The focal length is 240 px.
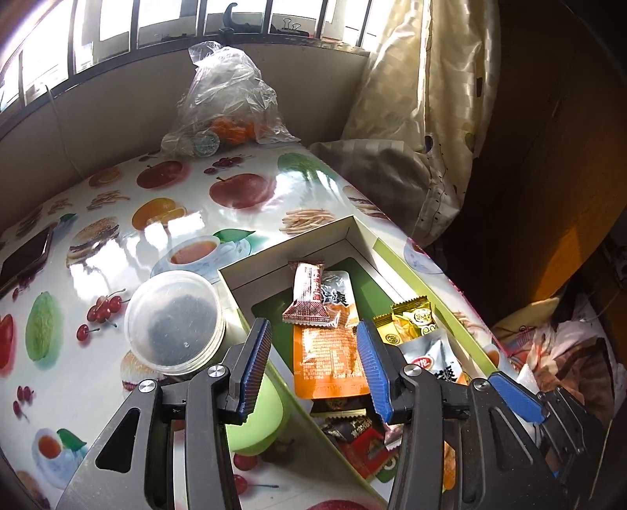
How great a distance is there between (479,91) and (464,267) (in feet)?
2.066

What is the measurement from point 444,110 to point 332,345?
0.567m

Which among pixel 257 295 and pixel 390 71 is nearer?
pixel 257 295

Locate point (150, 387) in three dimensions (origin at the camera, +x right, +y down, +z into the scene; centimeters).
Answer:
(-5.6, 4.3, 6.2)

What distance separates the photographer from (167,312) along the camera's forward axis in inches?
5.03

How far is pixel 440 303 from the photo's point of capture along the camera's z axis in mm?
190

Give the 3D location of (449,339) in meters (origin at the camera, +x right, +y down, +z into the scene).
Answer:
(0.129, 0.071, 0.192)

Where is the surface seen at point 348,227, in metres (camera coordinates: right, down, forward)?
(0.040, -0.039, 0.254)

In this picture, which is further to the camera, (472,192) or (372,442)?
(472,192)

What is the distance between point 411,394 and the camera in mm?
68

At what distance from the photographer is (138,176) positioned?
30.5cm

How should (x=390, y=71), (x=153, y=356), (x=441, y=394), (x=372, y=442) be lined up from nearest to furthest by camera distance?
1. (x=441, y=394)
2. (x=153, y=356)
3. (x=372, y=442)
4. (x=390, y=71)

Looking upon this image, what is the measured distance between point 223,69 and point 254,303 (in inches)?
13.27

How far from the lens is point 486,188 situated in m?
0.605

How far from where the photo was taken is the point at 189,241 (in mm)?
239

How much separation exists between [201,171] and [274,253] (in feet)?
0.738

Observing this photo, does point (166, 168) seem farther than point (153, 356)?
Yes

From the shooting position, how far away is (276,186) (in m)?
0.318

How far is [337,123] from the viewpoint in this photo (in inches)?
23.68

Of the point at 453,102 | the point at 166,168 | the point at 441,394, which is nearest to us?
the point at 441,394

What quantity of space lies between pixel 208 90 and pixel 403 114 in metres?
0.498

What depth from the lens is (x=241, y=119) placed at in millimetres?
322

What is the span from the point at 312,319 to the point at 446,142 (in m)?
0.531
